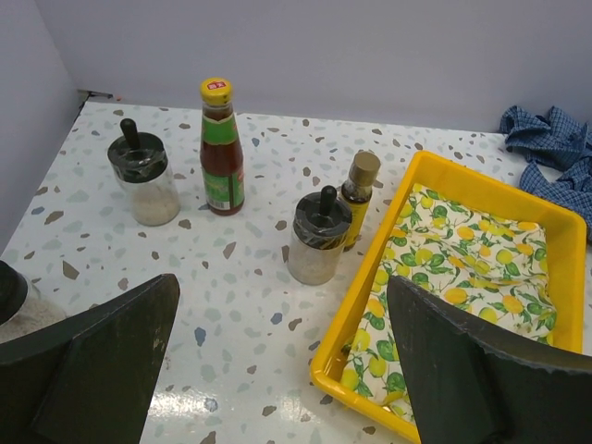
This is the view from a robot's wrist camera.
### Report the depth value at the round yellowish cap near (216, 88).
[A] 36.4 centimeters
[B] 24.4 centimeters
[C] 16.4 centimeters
[A]

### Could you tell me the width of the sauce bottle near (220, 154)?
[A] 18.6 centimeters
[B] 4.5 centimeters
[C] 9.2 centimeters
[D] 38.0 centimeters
[B]

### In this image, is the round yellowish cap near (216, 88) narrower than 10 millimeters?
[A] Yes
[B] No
[B]

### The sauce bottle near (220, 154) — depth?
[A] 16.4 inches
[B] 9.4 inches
[A]

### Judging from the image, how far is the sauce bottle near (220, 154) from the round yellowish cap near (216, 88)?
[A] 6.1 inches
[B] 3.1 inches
[B]

